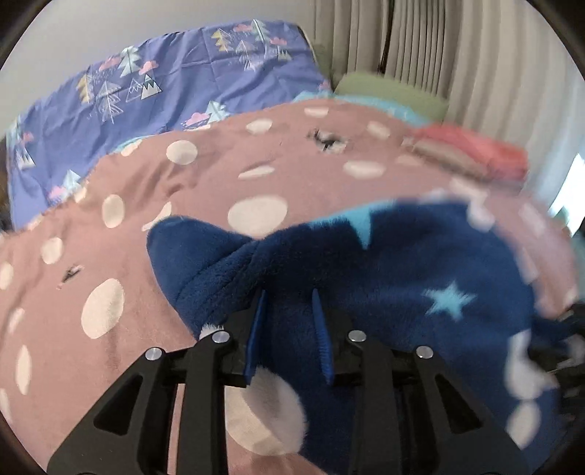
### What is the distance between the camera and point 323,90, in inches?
33.4

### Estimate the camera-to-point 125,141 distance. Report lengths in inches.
22.5

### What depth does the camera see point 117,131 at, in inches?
21.5

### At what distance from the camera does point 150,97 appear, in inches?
22.6

